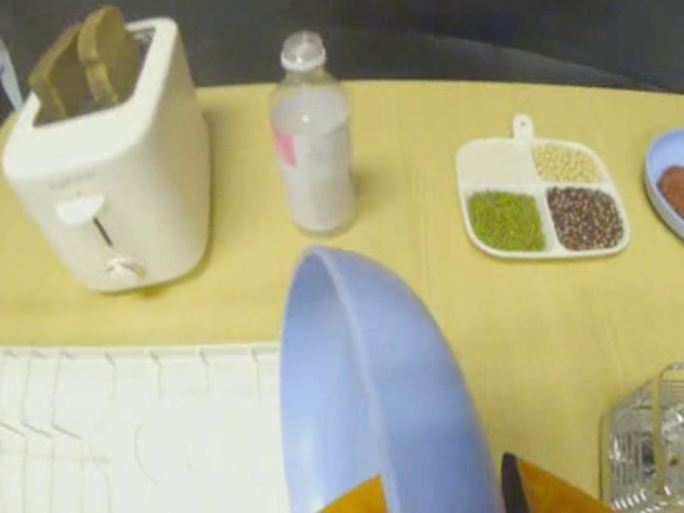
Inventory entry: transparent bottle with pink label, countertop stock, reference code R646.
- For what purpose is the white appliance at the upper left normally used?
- It is normally used for toasting slices of bread.
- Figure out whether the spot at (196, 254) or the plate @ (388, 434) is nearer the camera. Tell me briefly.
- The plate @ (388, 434) is nearer.
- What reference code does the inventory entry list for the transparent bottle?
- R646
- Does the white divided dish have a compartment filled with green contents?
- Yes, one compartment of the divided dish holds green contents.
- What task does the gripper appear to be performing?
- Holding and moving a blue dish
